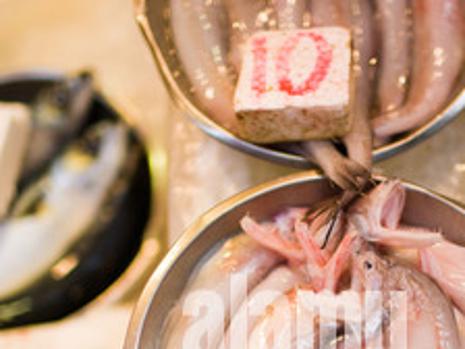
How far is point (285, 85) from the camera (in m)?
0.919
